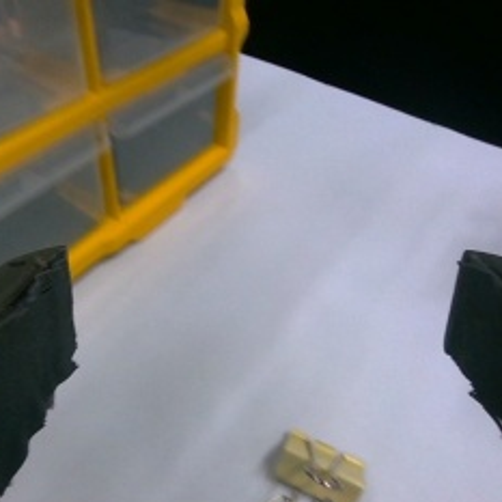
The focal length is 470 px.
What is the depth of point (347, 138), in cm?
45.3
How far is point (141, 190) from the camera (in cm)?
33.5
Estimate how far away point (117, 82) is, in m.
0.267
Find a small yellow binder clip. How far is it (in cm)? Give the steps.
Position in the image: (319, 470)
Edge pixels: (281, 454), (361, 491)
Apparent size = √((361 - 281)² + (491 - 454)²) = 88 px
Actual size ≈ 4.0 cm
Depth = focal length · actual size / apparent size = 470 · 4.0 / 88 = 21.4 cm
